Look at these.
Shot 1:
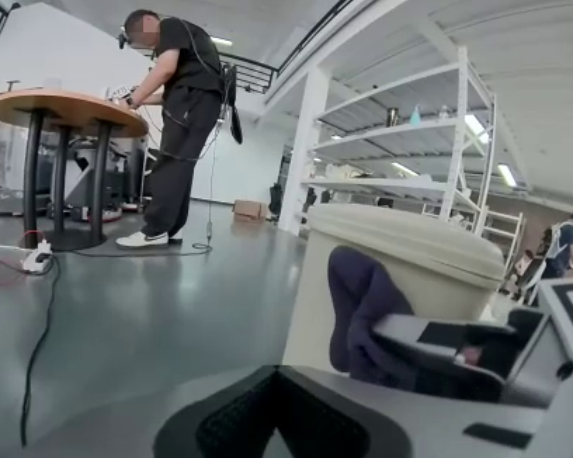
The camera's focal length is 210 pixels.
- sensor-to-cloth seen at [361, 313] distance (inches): 7
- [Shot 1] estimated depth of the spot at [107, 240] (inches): 43
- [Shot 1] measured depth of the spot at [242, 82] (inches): 186
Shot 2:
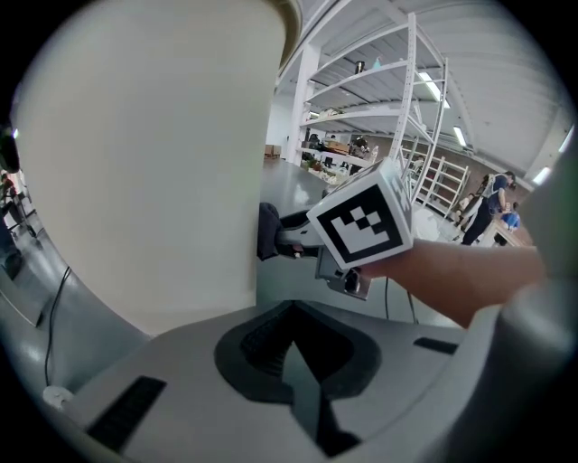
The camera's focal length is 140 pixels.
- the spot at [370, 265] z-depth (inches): 6
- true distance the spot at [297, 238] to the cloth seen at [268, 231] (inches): 2
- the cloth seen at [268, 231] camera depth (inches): 8
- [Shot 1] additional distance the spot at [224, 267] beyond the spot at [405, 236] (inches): 36
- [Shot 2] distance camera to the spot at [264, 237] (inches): 8
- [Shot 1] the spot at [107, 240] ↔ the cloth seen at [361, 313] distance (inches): 59
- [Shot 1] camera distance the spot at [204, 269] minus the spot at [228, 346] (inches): 20
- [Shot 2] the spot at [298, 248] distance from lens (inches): 7
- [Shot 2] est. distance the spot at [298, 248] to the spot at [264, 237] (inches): 2
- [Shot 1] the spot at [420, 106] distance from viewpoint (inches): 67
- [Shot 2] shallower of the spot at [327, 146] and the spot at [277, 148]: spot at [327, 146]
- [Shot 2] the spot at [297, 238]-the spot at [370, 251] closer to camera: spot at [370, 251]
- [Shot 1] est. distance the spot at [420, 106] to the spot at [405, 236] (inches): 87
